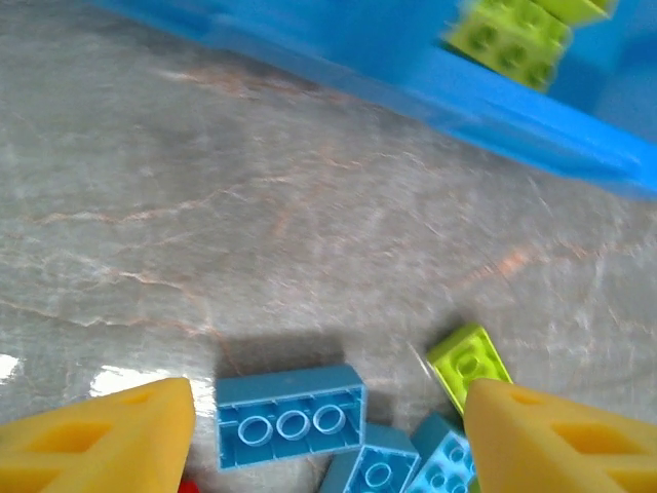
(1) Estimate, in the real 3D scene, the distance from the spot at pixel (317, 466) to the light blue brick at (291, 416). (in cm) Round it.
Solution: 5 centimeters
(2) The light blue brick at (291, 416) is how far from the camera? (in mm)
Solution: 174 millimeters
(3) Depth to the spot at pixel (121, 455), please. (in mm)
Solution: 63 millimeters
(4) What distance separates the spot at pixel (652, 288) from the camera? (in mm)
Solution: 245 millimeters
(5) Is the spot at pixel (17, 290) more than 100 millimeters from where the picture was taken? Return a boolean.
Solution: True
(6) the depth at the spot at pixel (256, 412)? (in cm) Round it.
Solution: 17 centimeters
